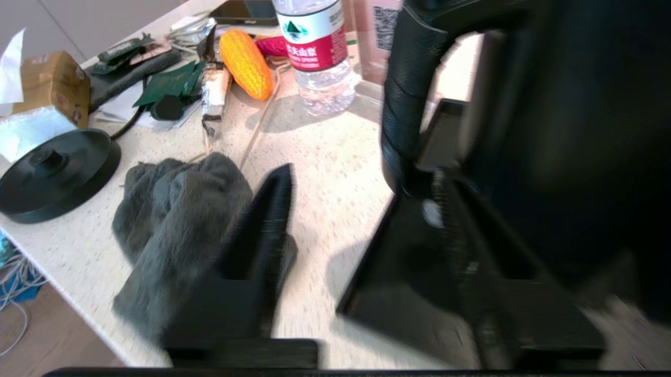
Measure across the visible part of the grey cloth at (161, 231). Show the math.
Real span ≈ 14.7 cm
Edge pixels: (113, 309), (210, 153)
Span in the image = sqrt((210 - 113)^2 + (309 - 153)^2) = 184 px
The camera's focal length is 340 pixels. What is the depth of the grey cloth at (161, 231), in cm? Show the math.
Depth = focal length * real span / span in the image = 340 * 14.7 / 184 = 27.2 cm
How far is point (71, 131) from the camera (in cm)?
42.7
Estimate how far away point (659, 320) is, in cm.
20.4
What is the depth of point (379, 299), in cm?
24.2
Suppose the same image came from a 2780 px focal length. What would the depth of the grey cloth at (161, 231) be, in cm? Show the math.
Depth = focal length * real span / span in the image = 2780 * 14.7 / 184 = 222.1 cm
